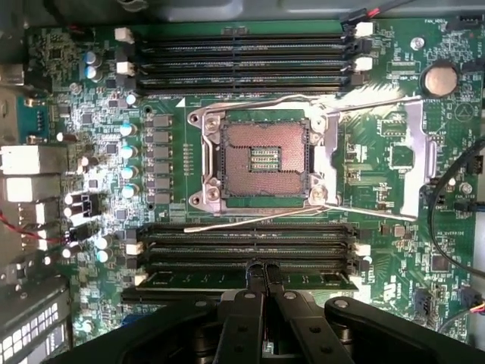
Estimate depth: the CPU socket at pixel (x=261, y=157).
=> I'd estimate 0.200 metres.
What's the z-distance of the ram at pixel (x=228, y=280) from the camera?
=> It's about 0.194 metres away.
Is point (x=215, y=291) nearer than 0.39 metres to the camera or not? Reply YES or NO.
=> YES
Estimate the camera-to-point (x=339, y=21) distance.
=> Looks like 0.188 metres.
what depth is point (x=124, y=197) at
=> The depth is 0.208 metres.
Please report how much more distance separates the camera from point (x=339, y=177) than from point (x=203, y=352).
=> 0.103 metres.
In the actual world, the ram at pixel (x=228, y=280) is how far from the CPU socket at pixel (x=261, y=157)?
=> approx 0.084 metres
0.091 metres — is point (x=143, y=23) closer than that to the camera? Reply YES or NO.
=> NO
